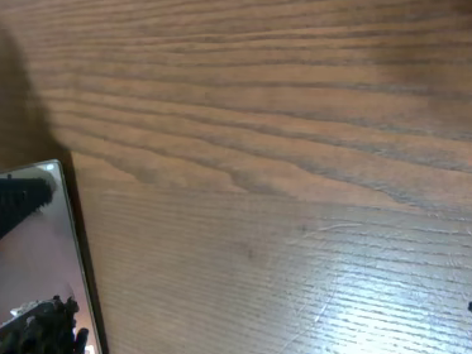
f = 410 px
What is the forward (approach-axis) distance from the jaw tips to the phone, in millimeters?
184 mm.

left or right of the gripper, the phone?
Left.

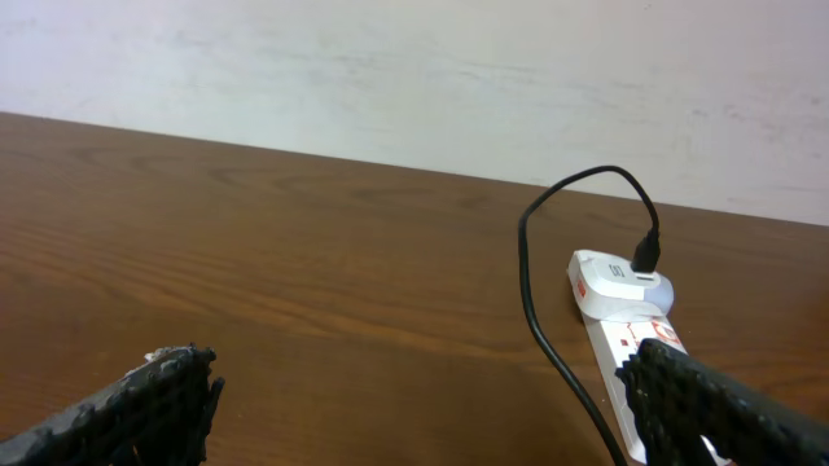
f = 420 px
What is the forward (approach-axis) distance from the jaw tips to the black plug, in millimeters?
225 mm.

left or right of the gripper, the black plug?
Right.

